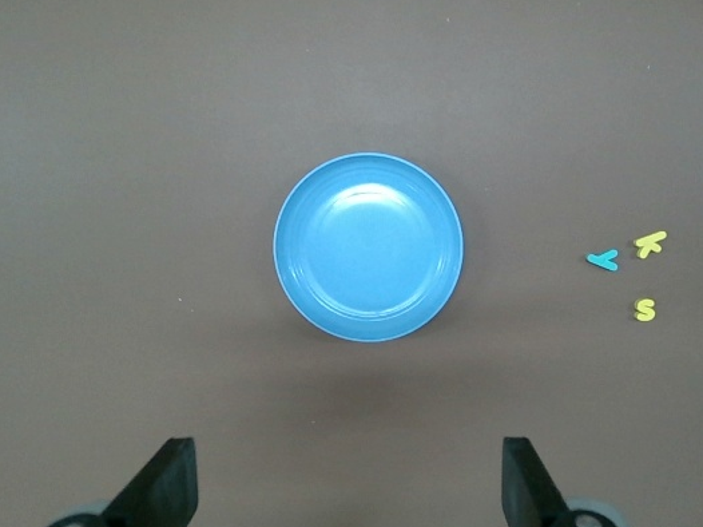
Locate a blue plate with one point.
<366, 248>

